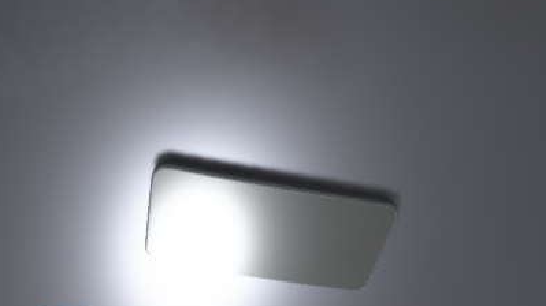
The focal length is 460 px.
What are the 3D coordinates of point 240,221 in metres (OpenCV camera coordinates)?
(-0.019, 0.040, 0.262)

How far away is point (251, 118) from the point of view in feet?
0.794

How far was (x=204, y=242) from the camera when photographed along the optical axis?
269 millimetres

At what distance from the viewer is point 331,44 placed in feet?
0.737

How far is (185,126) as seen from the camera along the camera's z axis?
24.3cm

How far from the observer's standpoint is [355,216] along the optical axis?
26.3 centimetres

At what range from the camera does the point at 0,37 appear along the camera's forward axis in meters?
0.215

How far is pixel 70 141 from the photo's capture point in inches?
9.65

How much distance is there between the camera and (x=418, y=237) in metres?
0.282

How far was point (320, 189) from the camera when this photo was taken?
0.259 metres
